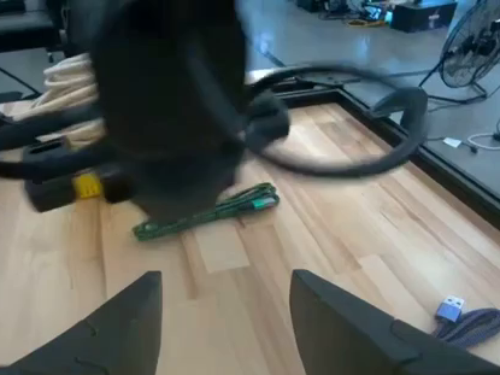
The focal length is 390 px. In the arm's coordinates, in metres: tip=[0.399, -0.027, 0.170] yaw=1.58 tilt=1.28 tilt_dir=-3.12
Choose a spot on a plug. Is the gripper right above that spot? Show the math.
Plug: pixel (450, 309)
Going straight down, the gripper lands: below the image
Gap right in the image ≈ 0.184 m
Gap up in the image ≈ 0.126 m
Image right, in the arm's axes = (cos(yaw), sin(yaw)) = (cos(1.58), sin(1.58)) = (-0.009, 1.000)
Image up, in the arm's axes = (-sin(yaw), cos(yaw)) = (-1.000, -0.009)
Move = gap right × image right + gap up × image up = 0.184 × (-0.009, 1.000) + 0.126 × (-1.000, -0.009) = (-0.128, 0.183) m
Goal = tip + move = (0.399, -0.027) + (-0.128, 0.183) = (0.271, 0.156) m
Length of the move = √((-0.128)² + 0.183²) = 0.223 m
Lined up (within 0.02 m)? 0.223 ≥ 0.02, so no
